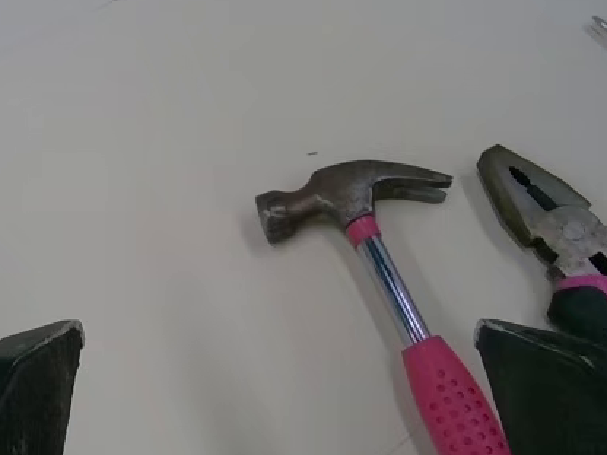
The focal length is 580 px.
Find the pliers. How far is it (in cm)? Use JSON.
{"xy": [600, 267], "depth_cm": 20.3}
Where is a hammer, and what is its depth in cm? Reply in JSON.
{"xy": [340, 194], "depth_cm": 22.3}
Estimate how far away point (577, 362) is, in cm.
7.5
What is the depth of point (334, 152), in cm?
24.5
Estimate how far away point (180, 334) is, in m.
0.228
